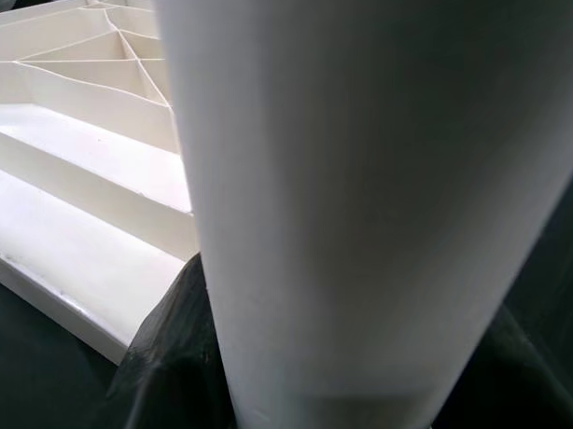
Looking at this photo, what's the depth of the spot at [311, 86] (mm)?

44 mm

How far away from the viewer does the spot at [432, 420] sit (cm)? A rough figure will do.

6 cm

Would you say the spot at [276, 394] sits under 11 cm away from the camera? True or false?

true

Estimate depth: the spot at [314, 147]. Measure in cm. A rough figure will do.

5 cm

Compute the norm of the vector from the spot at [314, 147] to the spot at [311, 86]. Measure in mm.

8 mm

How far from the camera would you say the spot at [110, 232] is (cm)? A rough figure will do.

19 cm

